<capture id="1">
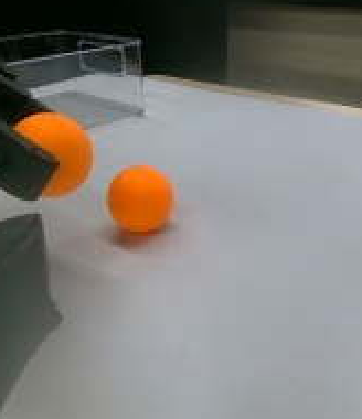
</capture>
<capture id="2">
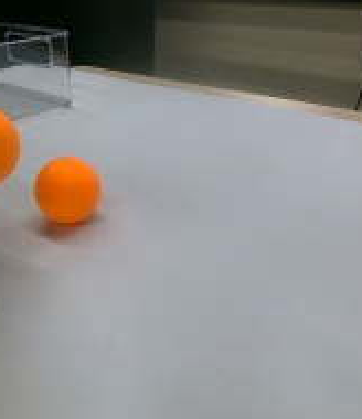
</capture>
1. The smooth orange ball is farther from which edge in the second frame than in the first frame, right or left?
right
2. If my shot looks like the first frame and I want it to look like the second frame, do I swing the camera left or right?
right
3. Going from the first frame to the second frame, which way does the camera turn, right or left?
right
